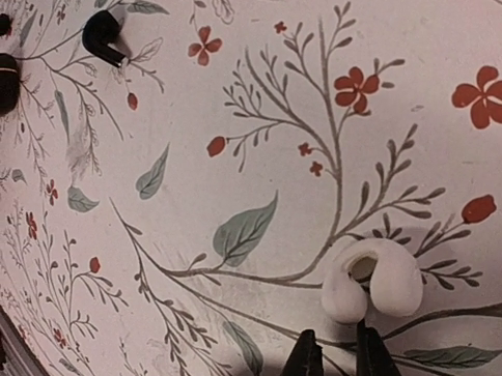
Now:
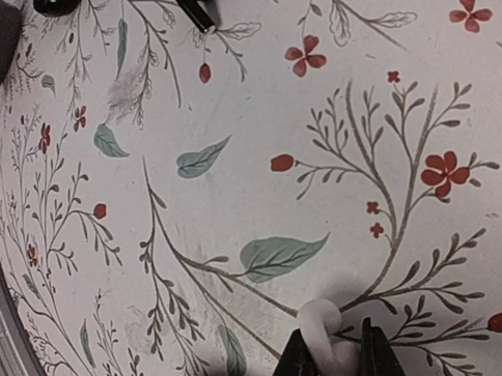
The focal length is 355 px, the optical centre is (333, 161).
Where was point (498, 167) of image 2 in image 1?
[403, 61]
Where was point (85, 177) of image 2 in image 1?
[73, 241]
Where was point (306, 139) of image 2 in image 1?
[228, 115]
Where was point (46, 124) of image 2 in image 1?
[28, 213]
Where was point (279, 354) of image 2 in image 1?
[283, 328]
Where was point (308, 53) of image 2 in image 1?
[205, 42]
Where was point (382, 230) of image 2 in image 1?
[321, 166]
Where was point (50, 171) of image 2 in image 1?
[45, 252]
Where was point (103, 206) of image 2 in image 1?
[95, 259]
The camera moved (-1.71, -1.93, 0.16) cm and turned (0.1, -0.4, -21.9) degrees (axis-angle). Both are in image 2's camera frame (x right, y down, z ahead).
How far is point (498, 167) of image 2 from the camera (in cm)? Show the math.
Same point in image 1: (403, 61)
Lens distortion: too large to triangulate
Depth ≈ 9.0 cm
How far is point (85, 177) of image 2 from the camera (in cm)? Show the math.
Same point in image 1: (73, 241)
Lens distortion: too large to triangulate
Depth ≈ 14.7 cm
